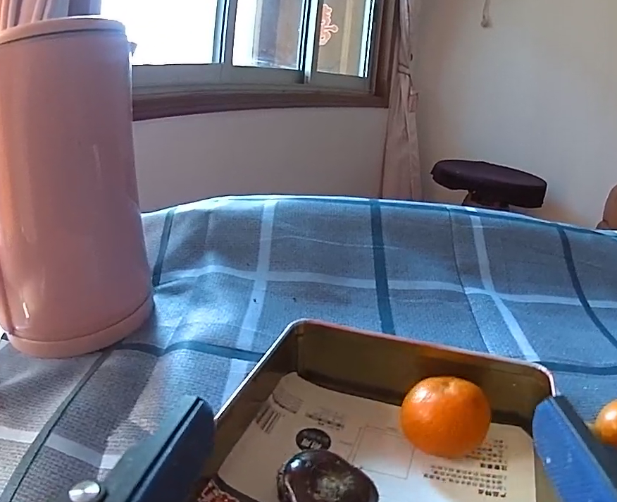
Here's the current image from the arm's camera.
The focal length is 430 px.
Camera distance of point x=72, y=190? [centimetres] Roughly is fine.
about 26 centimeters
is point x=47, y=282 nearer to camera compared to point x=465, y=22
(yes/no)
yes
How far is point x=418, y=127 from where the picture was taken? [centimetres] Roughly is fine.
about 257 centimeters
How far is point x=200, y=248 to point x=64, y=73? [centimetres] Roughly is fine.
about 21 centimeters
